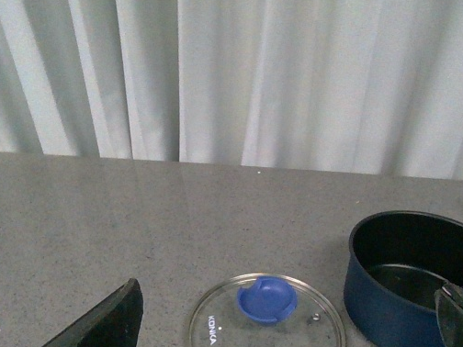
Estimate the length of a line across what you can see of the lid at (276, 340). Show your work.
True size ≈ 16.4 cm
Endpoints: (186, 340), (344, 340)
Size in pixels = 344 − 186 = 158 px
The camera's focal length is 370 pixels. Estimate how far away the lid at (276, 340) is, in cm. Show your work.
Distance = focal length × true size / size in pixels = 370 × 16.4 / 158 = 38.4 cm
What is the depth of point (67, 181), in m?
0.691
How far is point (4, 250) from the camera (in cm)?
50.6
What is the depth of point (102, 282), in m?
0.453
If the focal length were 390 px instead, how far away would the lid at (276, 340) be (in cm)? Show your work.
Distance = focal length × true size / size in pixels = 390 × 16.4 / 158 = 40.5 cm
